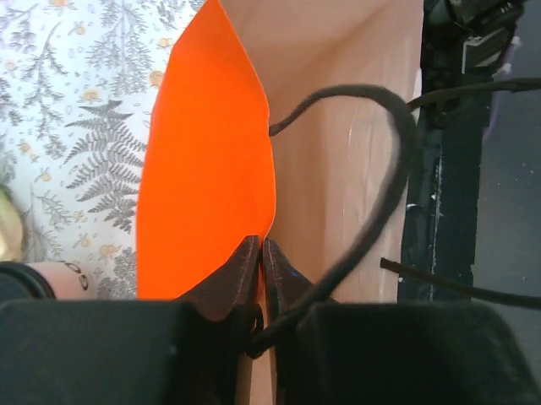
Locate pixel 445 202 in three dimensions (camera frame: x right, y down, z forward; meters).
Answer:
(0.230, -0.004, 0.418)

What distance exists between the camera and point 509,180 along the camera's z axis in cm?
42.8

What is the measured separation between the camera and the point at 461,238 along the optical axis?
0.419 metres

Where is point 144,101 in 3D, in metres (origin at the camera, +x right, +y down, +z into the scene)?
(-0.142, -0.123, 0.391)

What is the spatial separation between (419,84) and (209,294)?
0.420 m

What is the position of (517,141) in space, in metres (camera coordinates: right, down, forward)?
(0.333, -0.084, 0.430)

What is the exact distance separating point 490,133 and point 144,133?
1.437 ft

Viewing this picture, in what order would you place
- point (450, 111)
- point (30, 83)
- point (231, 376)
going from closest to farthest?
1. point (231, 376)
2. point (30, 83)
3. point (450, 111)

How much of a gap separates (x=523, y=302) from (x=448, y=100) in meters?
0.281

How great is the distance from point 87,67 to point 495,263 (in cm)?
56.3

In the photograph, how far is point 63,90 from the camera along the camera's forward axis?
1.259 feet

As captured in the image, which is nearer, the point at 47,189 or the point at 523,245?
the point at 47,189

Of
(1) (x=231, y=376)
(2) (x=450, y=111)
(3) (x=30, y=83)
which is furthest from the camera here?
(2) (x=450, y=111)

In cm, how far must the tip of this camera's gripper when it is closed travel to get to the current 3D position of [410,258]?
32.7

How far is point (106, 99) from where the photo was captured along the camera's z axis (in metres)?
0.388

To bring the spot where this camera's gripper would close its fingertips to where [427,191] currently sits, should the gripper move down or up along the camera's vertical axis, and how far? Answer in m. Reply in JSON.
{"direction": "up", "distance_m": 0.035}

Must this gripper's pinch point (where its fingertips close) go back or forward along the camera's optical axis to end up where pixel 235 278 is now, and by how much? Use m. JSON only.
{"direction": "back", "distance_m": 0.054}

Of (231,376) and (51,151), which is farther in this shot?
(51,151)

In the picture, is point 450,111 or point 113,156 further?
point 450,111

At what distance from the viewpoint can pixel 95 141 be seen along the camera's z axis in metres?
0.386

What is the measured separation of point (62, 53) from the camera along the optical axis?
384 millimetres

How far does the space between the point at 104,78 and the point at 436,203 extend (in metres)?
0.434

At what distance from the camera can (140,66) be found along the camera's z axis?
0.391 meters

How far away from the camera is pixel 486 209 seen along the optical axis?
0.424 meters

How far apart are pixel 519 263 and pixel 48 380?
53.6cm

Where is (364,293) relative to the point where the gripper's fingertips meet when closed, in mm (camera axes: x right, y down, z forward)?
(122, 87, 247)

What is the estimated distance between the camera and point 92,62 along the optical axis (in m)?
0.387
